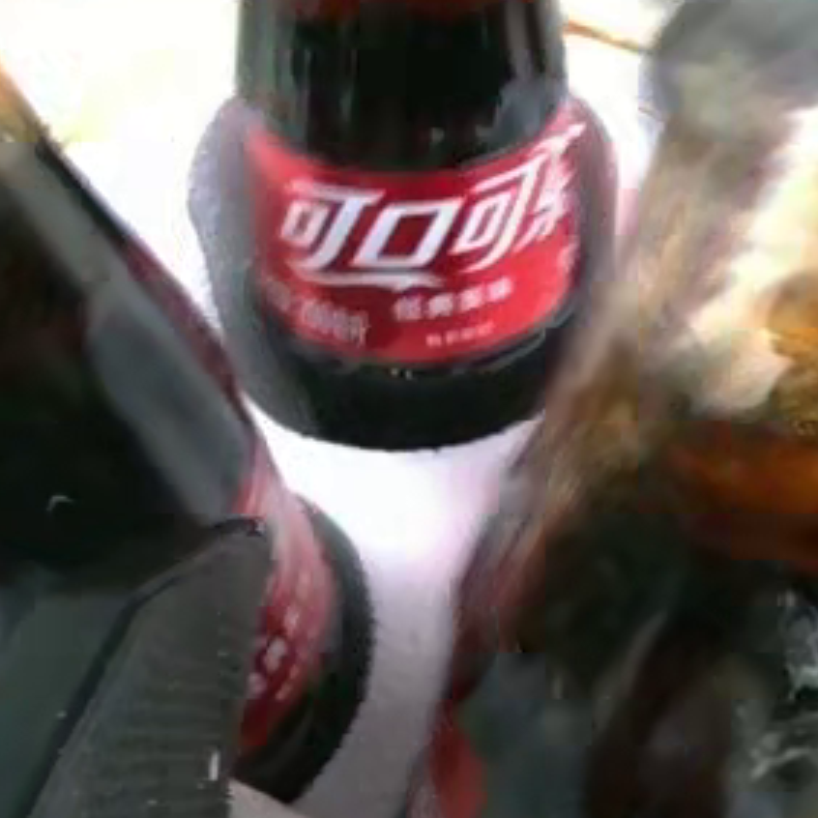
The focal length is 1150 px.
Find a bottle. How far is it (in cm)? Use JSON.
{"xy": [413, 178], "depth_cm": 15.9}
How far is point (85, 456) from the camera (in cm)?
10.2
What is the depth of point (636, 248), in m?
0.09
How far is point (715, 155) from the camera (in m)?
0.07
